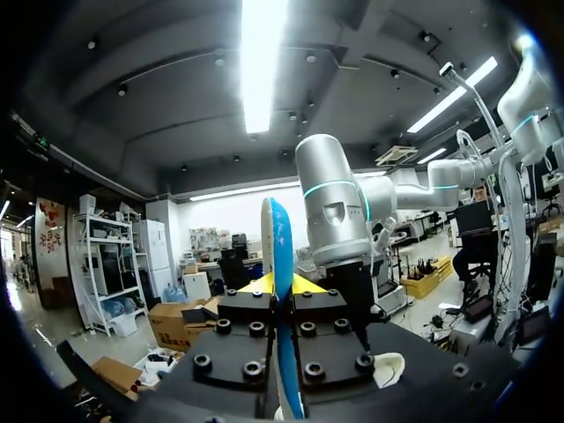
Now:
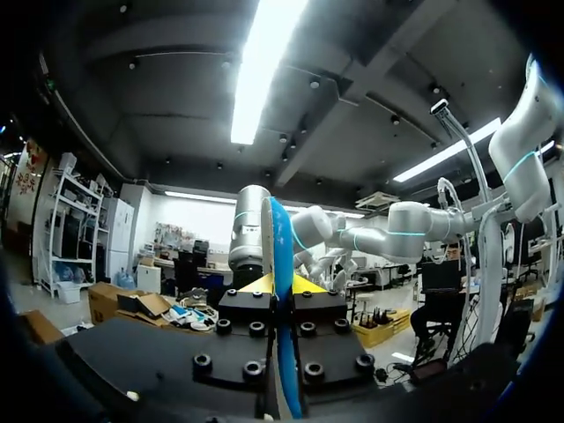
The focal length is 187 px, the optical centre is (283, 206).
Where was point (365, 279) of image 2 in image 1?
[404, 234]
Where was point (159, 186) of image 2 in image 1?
[182, 195]
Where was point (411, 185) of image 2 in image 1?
[424, 133]
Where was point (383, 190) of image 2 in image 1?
[399, 143]
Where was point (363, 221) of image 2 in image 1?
[387, 177]
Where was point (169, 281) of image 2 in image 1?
[217, 282]
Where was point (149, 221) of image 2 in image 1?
[182, 231]
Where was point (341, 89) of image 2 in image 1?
[338, 57]
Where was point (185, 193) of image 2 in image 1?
[210, 194]
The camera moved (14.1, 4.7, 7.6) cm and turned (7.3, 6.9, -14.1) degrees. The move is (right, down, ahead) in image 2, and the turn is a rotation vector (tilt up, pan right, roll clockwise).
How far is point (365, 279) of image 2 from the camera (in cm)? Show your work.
Same point in image 1: (404, 234)
Lens distortion: too large to triangulate
Depth by eye: about 225.0 cm
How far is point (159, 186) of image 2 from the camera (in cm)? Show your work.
Same point in image 1: (182, 195)
Lens distortion: too large to triangulate
Depth by eye: about 417.9 cm
